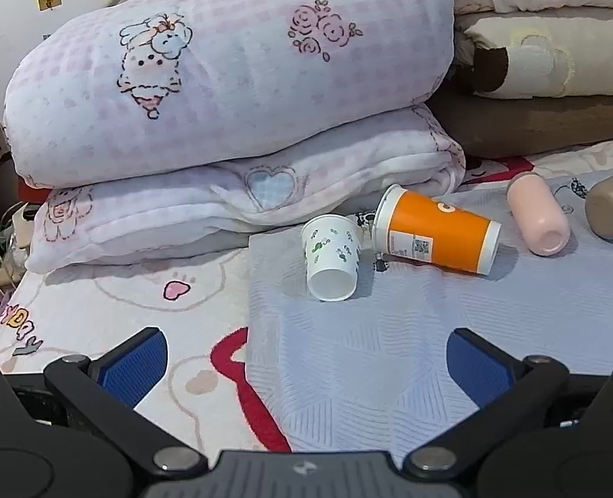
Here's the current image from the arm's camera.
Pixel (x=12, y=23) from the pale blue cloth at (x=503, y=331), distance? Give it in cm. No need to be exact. About 139 cm.
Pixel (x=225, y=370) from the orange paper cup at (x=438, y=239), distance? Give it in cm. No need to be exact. About 27 cm.
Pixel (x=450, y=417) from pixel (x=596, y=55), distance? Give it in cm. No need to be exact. About 67 cm.
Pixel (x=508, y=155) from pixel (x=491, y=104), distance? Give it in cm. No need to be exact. About 10 cm.
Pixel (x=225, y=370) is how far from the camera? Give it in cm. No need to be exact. About 45 cm.
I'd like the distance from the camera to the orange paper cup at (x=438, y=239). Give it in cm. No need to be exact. About 46 cm.
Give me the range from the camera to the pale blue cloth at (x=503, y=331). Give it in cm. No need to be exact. About 40 cm.
